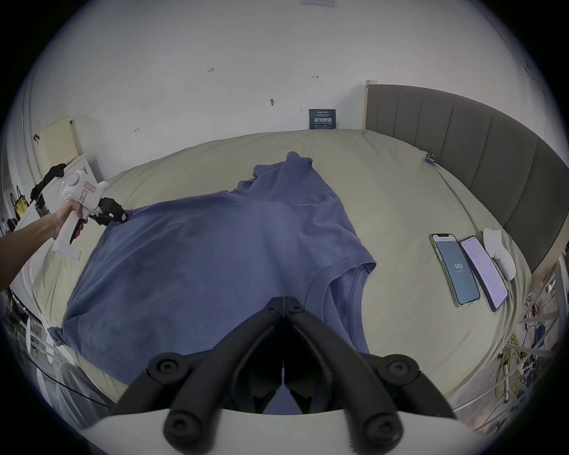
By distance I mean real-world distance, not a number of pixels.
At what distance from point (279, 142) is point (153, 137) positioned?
95.3 cm

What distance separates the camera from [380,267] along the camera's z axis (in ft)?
0.69

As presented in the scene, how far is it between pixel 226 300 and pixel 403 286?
0.23 m

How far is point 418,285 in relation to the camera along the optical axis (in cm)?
18.1

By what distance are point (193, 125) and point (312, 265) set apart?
44.34 inches

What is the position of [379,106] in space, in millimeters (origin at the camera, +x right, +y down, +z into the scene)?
(507, -648, 655)

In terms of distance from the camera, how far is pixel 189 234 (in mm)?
252

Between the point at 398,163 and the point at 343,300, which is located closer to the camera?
the point at 343,300

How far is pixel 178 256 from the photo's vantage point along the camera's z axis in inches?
8.90

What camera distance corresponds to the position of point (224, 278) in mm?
205

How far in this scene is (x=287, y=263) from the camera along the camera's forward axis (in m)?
0.21

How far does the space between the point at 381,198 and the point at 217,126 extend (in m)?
1.02

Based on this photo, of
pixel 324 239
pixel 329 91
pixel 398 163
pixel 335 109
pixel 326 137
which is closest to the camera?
pixel 324 239

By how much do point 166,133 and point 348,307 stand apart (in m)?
1.31

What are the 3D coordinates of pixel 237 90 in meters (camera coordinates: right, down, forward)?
(-0.276, -0.805, 0.752)

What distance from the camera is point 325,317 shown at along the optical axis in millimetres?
156

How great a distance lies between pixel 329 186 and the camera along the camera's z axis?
33.7 centimetres

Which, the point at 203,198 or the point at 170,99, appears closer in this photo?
the point at 203,198

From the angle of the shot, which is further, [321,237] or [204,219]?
[204,219]

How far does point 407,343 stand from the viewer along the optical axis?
131 mm

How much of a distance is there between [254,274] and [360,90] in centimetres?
121.8

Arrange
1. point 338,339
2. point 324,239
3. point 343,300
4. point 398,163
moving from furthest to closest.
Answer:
point 398,163 > point 324,239 > point 343,300 > point 338,339

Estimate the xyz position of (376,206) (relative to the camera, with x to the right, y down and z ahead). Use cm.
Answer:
(18.1, -4.3, 30.2)
